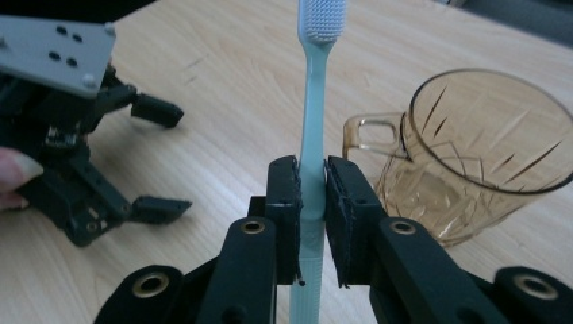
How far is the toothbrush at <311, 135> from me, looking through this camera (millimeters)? ~101 millimeters.
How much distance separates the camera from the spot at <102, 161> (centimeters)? ~26.0 centimeters.
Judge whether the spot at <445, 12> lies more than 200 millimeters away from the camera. Yes.
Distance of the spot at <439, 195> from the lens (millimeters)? ~143 millimeters.
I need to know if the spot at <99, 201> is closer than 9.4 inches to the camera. Yes.
